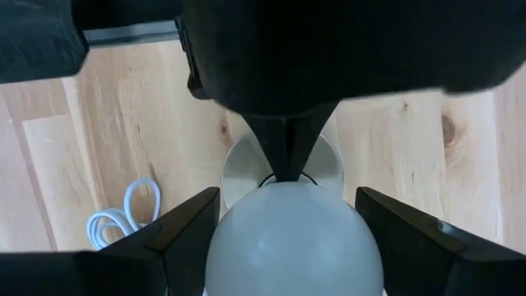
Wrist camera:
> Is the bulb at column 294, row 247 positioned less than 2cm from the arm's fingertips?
No.
